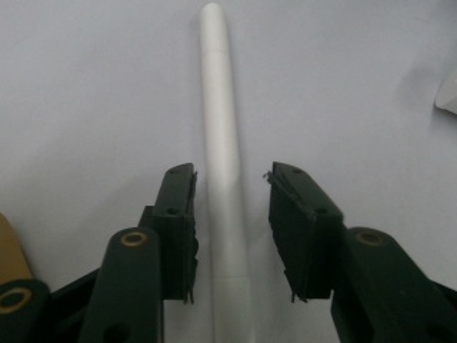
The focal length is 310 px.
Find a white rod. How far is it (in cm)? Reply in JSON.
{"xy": [232, 306], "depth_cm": 9.7}
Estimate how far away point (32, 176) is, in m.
0.126
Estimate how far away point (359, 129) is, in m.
0.130
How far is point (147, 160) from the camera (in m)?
0.127
